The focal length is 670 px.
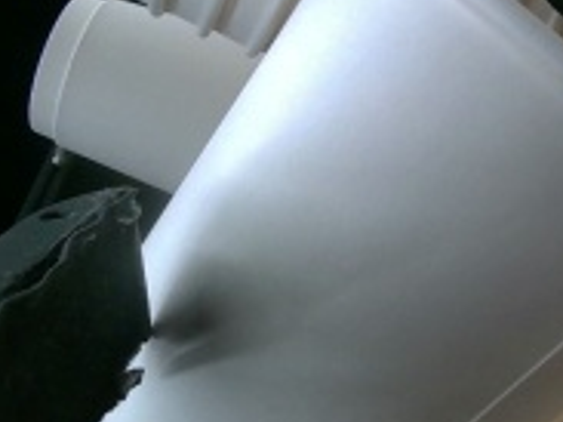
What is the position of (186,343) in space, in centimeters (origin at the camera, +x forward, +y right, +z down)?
(9.1, -1.2, 1.7)

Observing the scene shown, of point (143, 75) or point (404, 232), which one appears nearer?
point (404, 232)

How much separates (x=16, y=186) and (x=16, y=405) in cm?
114.7

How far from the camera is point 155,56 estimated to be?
261mm

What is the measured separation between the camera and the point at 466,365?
3.10 inches

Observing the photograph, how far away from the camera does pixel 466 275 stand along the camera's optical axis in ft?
0.242

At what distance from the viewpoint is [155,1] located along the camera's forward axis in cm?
18.4

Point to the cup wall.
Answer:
(444, 251)

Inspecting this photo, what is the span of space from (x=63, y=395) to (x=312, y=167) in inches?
1.49

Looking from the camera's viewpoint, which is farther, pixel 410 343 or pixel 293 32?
pixel 293 32

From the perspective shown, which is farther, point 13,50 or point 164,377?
point 13,50

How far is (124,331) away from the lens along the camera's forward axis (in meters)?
0.094

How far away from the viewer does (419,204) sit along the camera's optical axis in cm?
7.3

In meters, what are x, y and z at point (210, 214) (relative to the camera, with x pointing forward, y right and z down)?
(0.090, -0.009, 0.000)

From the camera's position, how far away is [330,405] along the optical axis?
0.274 feet

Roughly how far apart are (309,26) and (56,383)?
0.180 ft

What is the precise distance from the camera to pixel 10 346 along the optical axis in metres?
0.074
